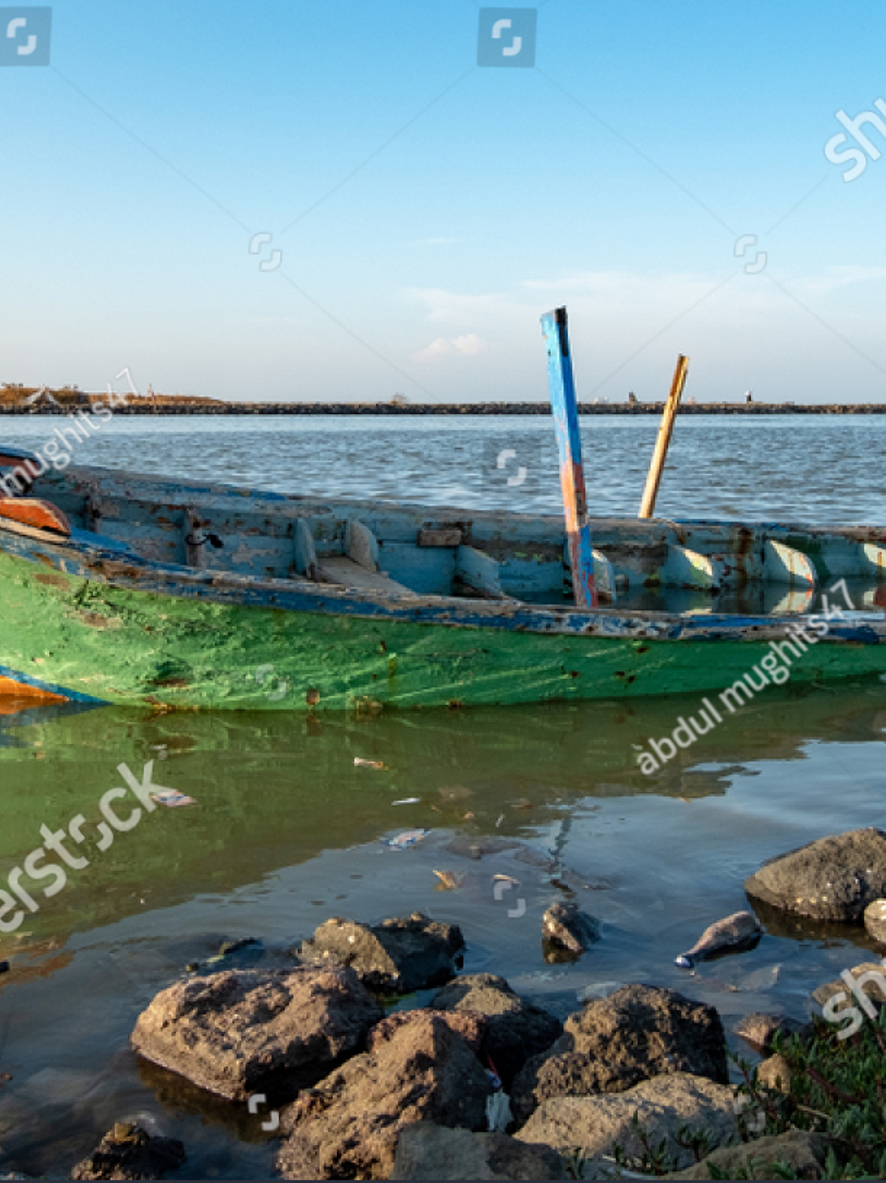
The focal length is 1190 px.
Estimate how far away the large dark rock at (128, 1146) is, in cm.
344.5
